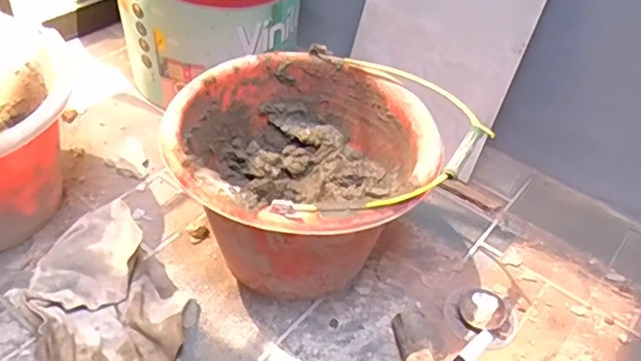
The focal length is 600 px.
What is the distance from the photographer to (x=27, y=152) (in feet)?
2.23

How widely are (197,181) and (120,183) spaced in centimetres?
30.2

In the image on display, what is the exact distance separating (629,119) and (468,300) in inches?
12.29

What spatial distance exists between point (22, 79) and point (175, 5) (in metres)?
0.22

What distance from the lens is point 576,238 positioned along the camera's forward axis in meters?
0.82

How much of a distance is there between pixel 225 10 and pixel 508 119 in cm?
44.9

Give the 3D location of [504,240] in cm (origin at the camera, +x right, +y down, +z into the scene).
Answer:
(24.5, 8.0, 79.9)

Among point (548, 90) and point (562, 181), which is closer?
point (548, 90)

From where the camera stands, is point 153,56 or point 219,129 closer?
point 219,129

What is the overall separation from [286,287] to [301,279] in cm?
2.2

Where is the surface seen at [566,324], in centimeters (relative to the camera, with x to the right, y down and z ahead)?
(29.2, 17.0, 71.2)

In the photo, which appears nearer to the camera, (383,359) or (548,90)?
(383,359)

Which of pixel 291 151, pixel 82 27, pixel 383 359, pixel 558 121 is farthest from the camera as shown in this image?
pixel 82 27

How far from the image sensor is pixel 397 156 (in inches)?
27.73

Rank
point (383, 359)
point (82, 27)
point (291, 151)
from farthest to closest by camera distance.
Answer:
point (82, 27)
point (291, 151)
point (383, 359)

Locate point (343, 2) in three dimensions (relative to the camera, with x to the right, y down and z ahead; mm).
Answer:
(41, -322, 1085)

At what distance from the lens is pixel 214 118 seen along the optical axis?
0.71 m

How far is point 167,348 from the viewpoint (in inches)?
24.28

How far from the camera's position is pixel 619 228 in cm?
83.5

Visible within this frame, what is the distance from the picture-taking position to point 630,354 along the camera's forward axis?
0.69 m

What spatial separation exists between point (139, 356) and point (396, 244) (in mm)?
339

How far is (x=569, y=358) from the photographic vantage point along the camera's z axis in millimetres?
682

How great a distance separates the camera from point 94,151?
34.25 inches
